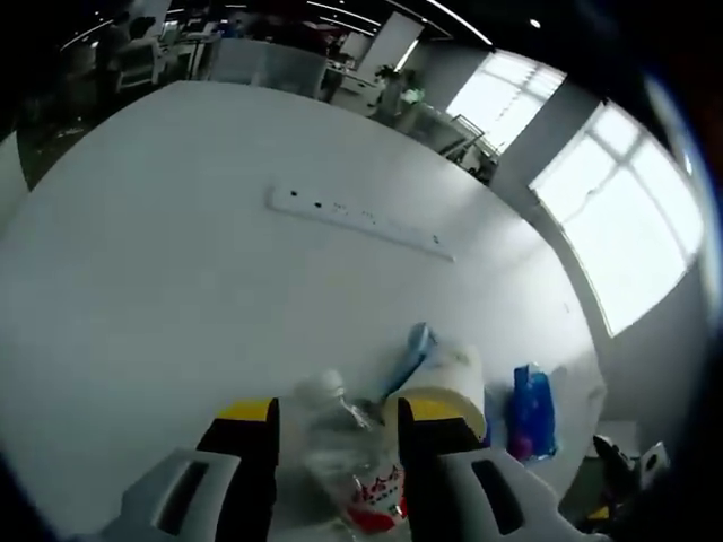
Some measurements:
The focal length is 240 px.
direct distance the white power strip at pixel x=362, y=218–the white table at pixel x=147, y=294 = 10.2 inches
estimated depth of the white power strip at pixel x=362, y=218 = 11.7 inches
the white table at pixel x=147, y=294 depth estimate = 5.9 inches
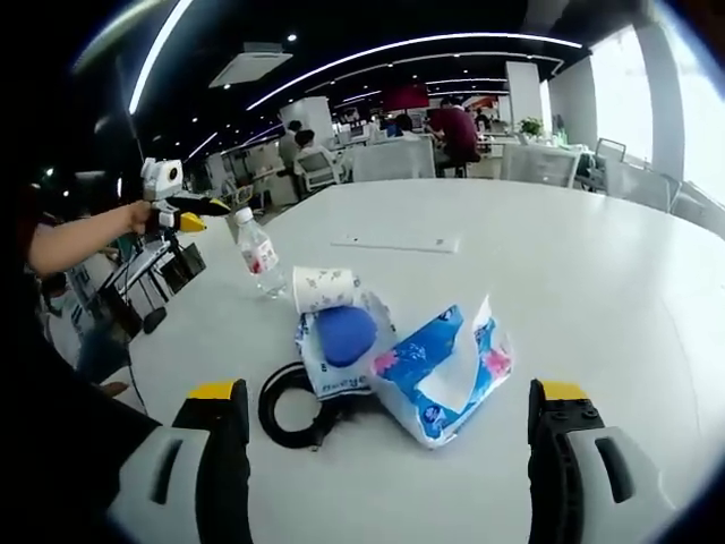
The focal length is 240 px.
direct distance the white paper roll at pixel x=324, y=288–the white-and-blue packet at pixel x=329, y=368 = 4.5 inches
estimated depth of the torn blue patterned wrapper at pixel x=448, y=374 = 7.2 inches
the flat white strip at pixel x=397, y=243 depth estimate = 20.9 inches
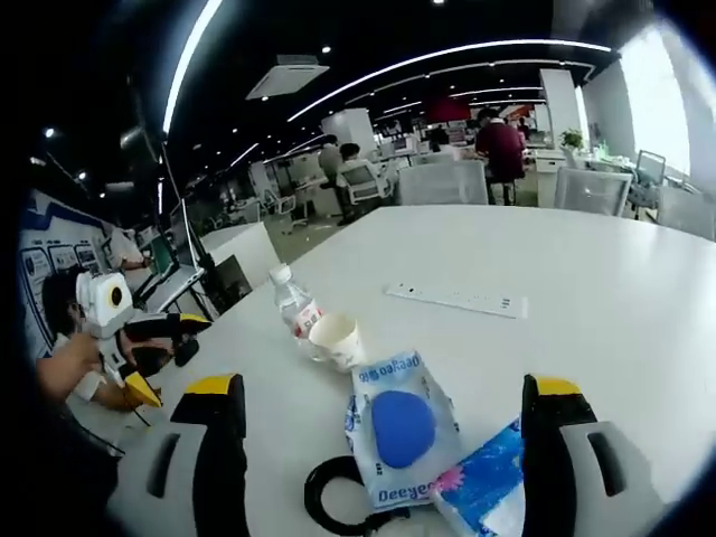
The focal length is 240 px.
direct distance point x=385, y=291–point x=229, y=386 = 18.2 inches
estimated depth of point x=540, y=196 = 83.7 inches
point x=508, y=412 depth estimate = 8.9 inches
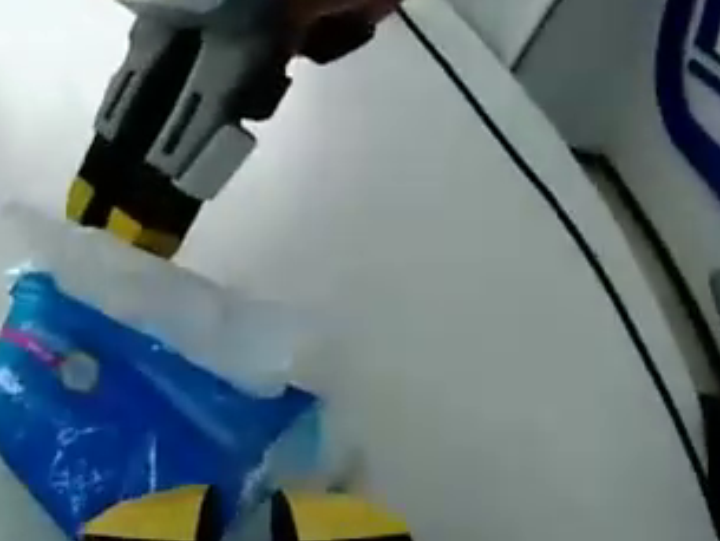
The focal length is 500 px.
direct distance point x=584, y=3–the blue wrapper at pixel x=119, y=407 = 82.7 inches
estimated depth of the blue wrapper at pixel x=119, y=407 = 5.3 inches
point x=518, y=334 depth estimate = 10.0 inches
